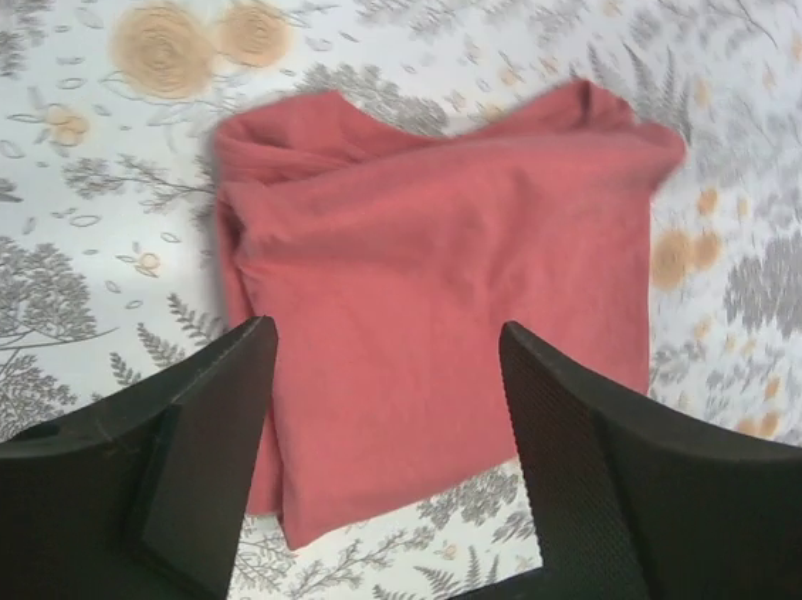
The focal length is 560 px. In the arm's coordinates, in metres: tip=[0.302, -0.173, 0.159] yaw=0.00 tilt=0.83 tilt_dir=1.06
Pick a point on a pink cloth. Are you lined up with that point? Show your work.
Pink cloth: at (391, 246)
Spot straight below the gripper: (266, 265)
Error right in the picture: about 0.059 m
Error up in the picture: about 0.006 m
Picture right, in the arm's axes = (cos(yaw), sin(yaw)) = (cos(0.00), sin(0.00)) = (1.000, 0.000)
Picture up, in the arm's axes = (-sin(yaw), cos(yaw)) = (0.000, 1.000)
Move = error right * picture right + error up * picture up = 0.059 * (1.000, 0.000) + 0.006 * (0.000, 1.000) = (0.059, 0.006) m
New position = tip + move = (0.302, -0.173) + (0.059, 0.006) = (0.361, -0.167) m
Length of the move = sqrt(0.059^2 + 0.006^2) = 0.059 m
Lined up (within 0.02 m)? 0.059 >= 0.02, so no
